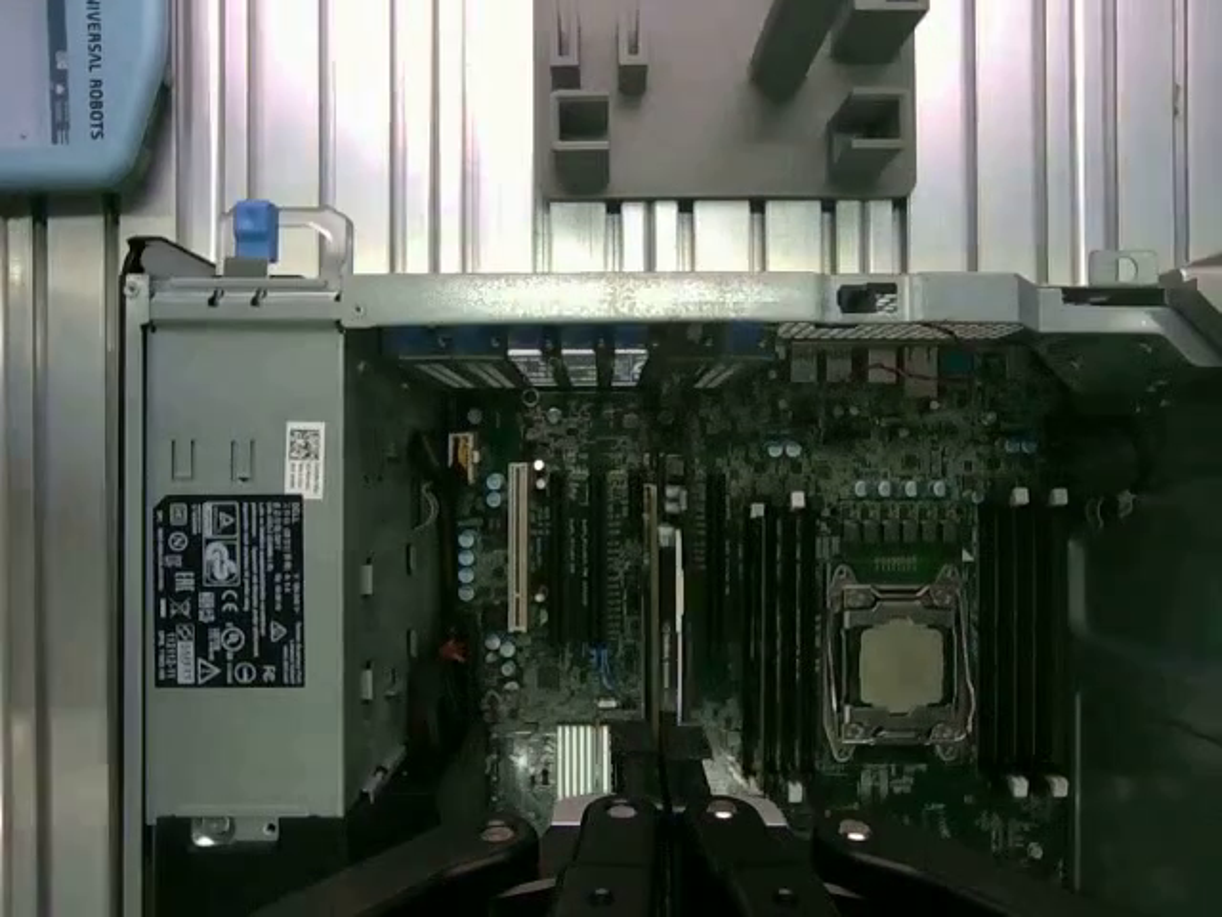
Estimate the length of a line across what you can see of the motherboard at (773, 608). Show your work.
Real span: about 30.8 cm
Endpoints: (468, 615), (1056, 603)
Apparent span = sqrt((1056 - 468)^2 + (615 - 603)^2) = 588 px
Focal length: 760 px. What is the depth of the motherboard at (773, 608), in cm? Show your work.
Depth = focal length * real span / apparent span = 760 * 30.8 / 588 = 39.8 cm
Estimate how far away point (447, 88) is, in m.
0.42
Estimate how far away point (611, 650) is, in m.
0.39
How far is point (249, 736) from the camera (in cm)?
24.9
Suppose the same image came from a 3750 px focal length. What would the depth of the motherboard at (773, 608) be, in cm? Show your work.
Depth = focal length * real span / apparent span = 3750 * 30.8 / 588 = 196.4 cm
